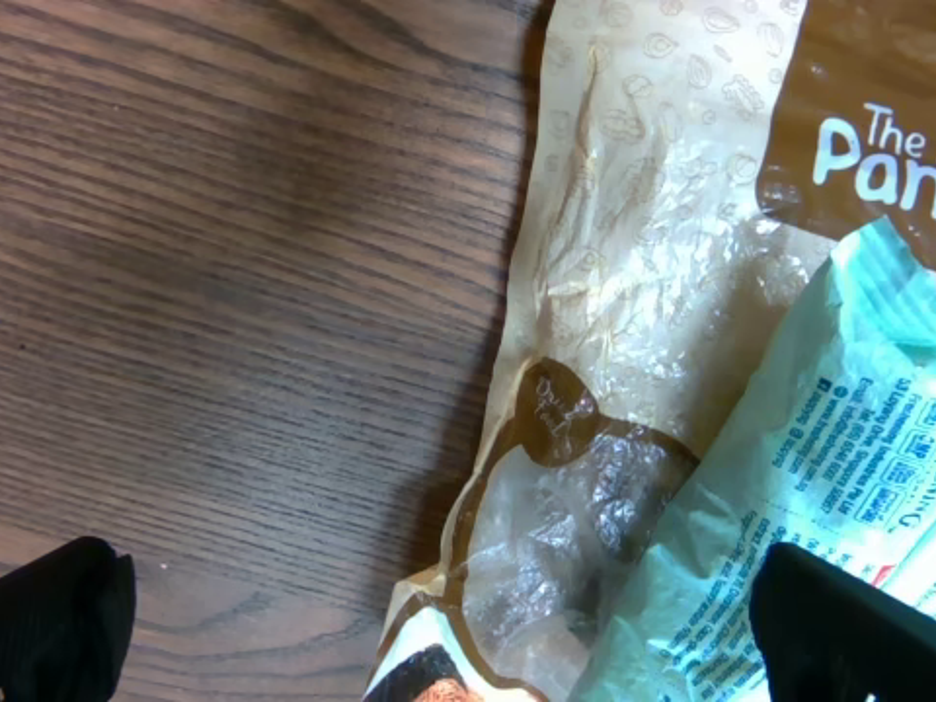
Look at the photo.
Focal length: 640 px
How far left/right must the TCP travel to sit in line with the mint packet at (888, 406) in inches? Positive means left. -2.6
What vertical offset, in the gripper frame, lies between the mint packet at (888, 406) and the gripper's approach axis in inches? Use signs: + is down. -1.1
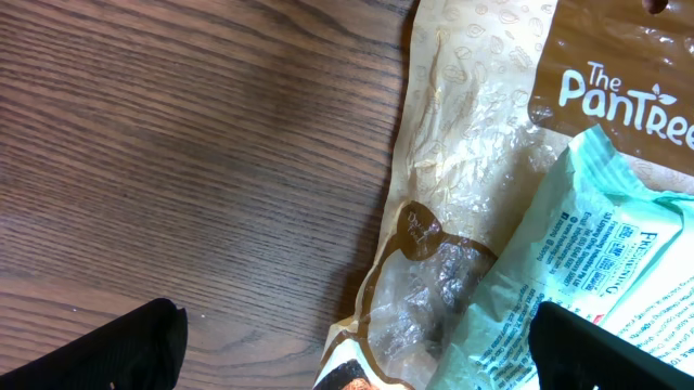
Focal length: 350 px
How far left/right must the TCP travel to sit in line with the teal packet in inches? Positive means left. -2.6
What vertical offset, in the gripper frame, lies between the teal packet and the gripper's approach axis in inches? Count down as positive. -0.6
